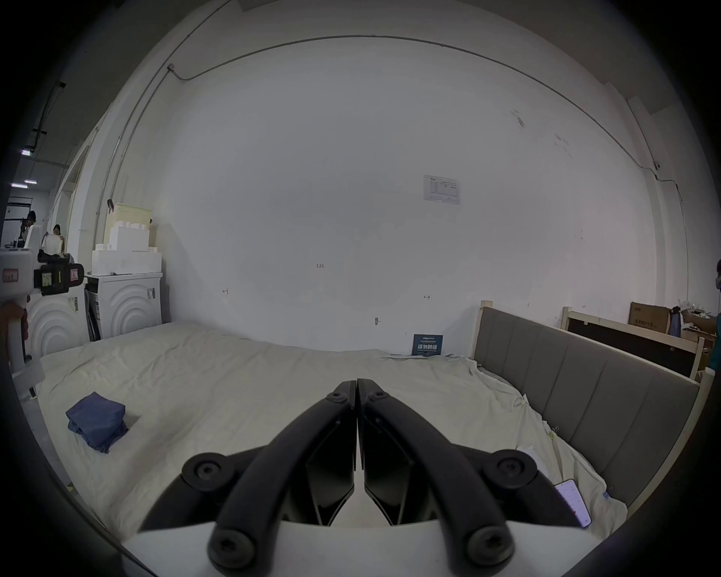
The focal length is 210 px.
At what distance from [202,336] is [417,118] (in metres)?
1.903

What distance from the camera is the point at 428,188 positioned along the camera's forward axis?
1111mm

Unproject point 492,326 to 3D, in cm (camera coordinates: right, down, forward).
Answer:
(64.6, 18.3, 91.7)

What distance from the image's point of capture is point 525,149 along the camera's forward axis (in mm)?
1032

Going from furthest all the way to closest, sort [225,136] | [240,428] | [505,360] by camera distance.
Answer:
[225,136] > [505,360] > [240,428]

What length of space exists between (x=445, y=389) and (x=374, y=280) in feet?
2.186

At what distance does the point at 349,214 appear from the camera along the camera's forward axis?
3.756 feet

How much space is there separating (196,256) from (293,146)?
0.999 meters

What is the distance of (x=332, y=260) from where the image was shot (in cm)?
116.7

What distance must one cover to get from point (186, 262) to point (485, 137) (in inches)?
89.99

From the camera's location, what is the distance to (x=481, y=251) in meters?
1.122

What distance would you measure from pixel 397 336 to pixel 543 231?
1243 mm

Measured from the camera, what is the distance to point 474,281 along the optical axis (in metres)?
1.136

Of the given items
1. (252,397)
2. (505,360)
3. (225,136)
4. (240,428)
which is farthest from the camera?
(225,136)

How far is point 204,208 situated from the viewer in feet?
3.874

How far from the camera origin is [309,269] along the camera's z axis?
1175mm

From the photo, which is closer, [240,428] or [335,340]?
[240,428]

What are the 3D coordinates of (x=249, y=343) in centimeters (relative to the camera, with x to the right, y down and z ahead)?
(-62.1, 30.5, 106.0)

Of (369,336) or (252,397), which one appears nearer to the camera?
(252,397)

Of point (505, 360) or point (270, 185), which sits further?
point (270, 185)

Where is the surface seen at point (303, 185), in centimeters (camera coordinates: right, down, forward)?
(-34.2, -61.8, 114.4)

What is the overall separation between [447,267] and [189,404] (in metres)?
1.316

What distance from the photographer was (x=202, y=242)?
47.16 inches
